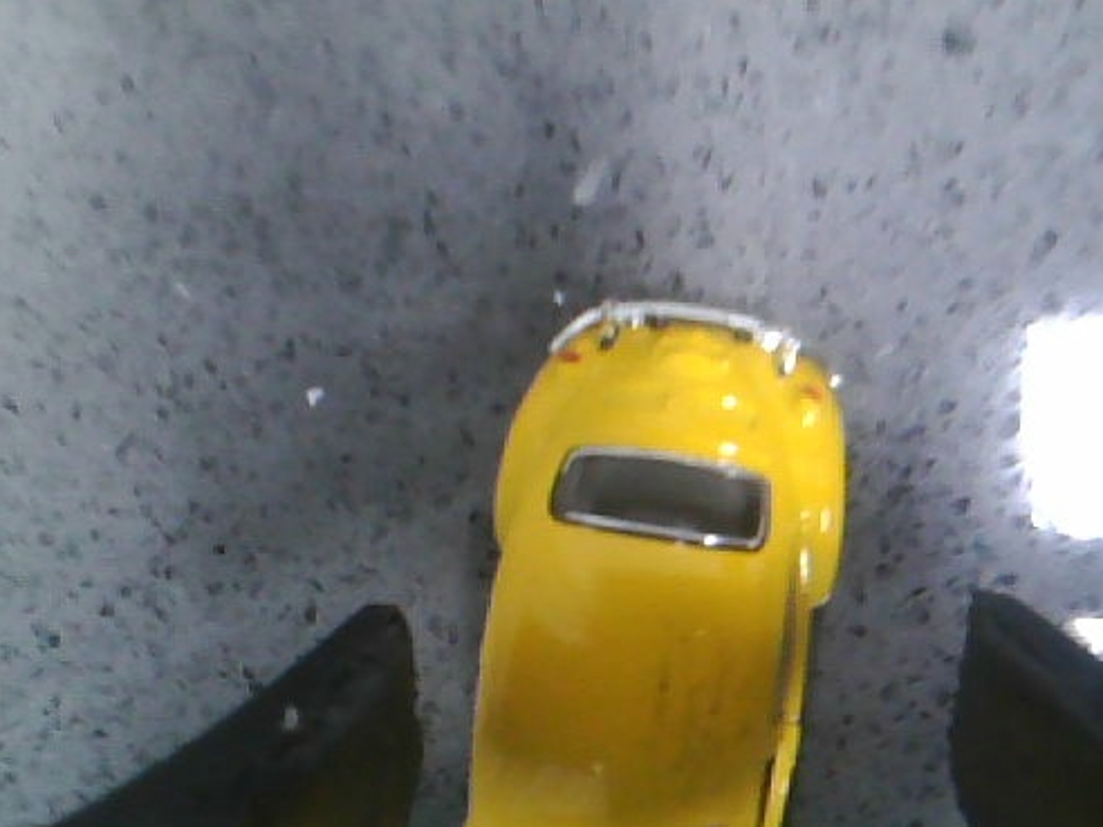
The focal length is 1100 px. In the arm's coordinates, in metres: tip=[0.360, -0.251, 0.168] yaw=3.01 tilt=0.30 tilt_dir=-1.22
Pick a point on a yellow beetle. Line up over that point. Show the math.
Yellow beetle: pixel (671, 465)
Spot straight below the gripper: (678, 716)
Gap right in the image ~ -0.002 m
Gap up in the image ~ 0.026 m
Image right, in the arm's axes = (cos(yaw), sin(yaw)) = (cos(3.01), sin(3.01)) = (-0.991, 0.131)
Image up, in the arm's axes = (-sin(yaw), cos(yaw)) = (-0.131, -0.991)
Move = gap right * image right + gap up * image up = -0.002 * (-0.991, 0.131) + 0.026 * (-0.131, -0.991) = (-0.001, -0.026) m
Goal = tip + move = (0.360, -0.251) + (-0.001, -0.026) = (0.359, -0.277) m
Length of the move = sqrt((-0.001)**2 + (-0.026)**2) = 0.026 m
Lined up before the move (within 0.02 m)? 0.026 >= 0.02, so no
